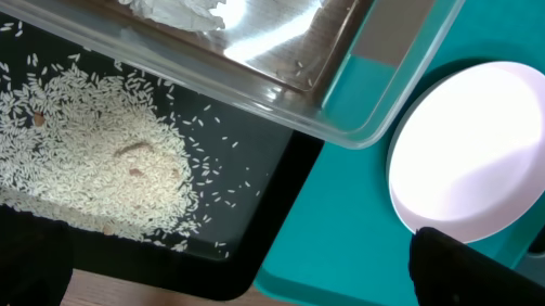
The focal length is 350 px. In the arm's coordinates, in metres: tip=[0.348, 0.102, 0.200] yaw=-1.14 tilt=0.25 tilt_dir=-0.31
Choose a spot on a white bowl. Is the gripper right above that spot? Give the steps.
White bowl: at (475, 154)
Going straight down, the gripper lands at: (200, 91)
Offset right in the image ~ 0.273 m
Offset up in the image ~ -0.070 m
Image right, in the arm's axes = (cos(yaw), sin(yaw)) = (cos(-1.14), sin(-1.14)) = (0.418, -0.909)
Image up, in the arm's axes = (-sin(yaw), cos(yaw)) = (0.909, 0.418)
Move = offset right * image right + offset up * image up = 0.273 * (0.418, -0.909) + (-0.070) * (0.909, 0.418) = (0.050, -0.277) m
New position = tip + move = (0.348, 0.102) + (0.050, -0.277) = (0.398, -0.175) m
Distance to move = sqrt(0.050**2 + (-0.277)**2) = 0.281 m
Lined up (within 0.02 m)? 0.281 >= 0.02, so no
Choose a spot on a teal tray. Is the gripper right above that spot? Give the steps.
Teal tray: at (337, 257)
Going straight down, the gripper lands at: (200, 91)
Offset right in the image ~ 0.138 m
Offset up in the image ~ -0.180 m
Image right, in the arm's axes = (cos(yaw), sin(yaw)) = (cos(-1.14), sin(-1.14)) = (0.418, -0.909)
Image up, in the arm's axes = (-sin(yaw), cos(yaw)) = (0.909, 0.418)
Move = offset right * image right + offset up * image up = 0.138 * (0.418, -0.909) + (-0.180) * (0.909, 0.418) = (-0.106, -0.201) m
New position = tip + move = (0.348, 0.102) + (-0.106, -0.201) = (0.242, -0.099) m
Distance to move = sqrt((-0.106)**2 + (-0.201)**2) = 0.227 m
Lined up (within 0.02 m)? 0.227 >= 0.02, so no
